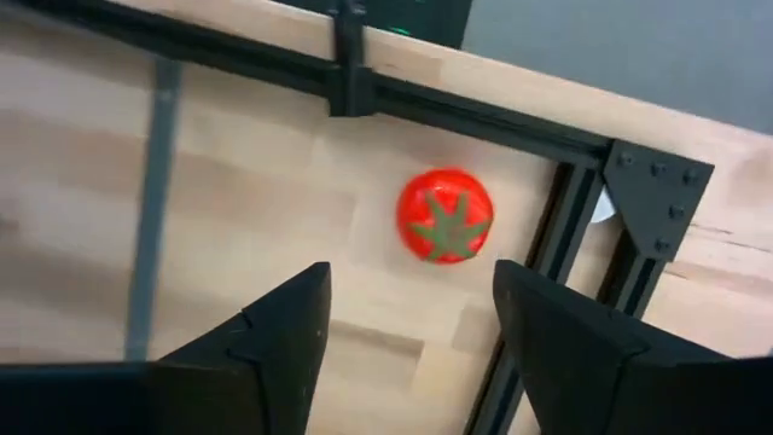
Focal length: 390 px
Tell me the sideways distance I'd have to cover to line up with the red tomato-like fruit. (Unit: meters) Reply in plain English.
Close to 0.021 meters to the right.
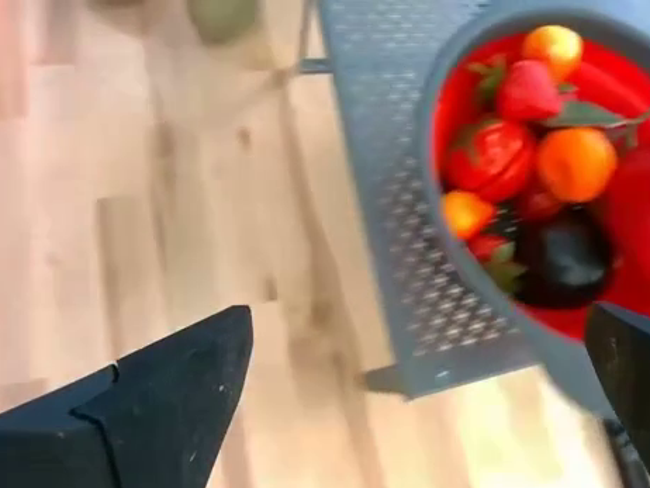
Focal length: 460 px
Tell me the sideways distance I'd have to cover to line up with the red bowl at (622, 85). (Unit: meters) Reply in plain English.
Close to 0.136 meters to the right.
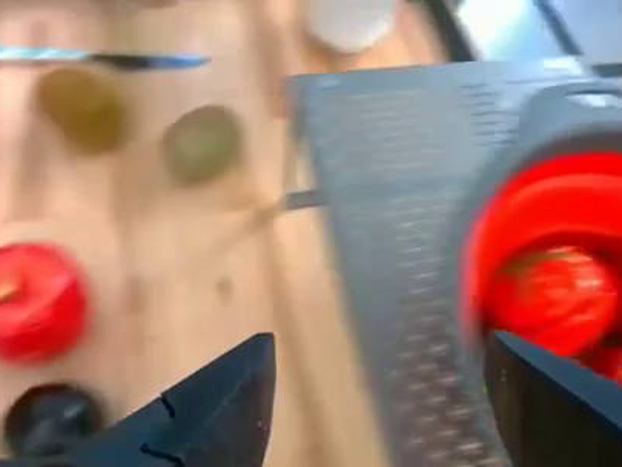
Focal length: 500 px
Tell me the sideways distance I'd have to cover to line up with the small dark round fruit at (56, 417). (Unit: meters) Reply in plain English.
Close to 0.181 meters to the left.
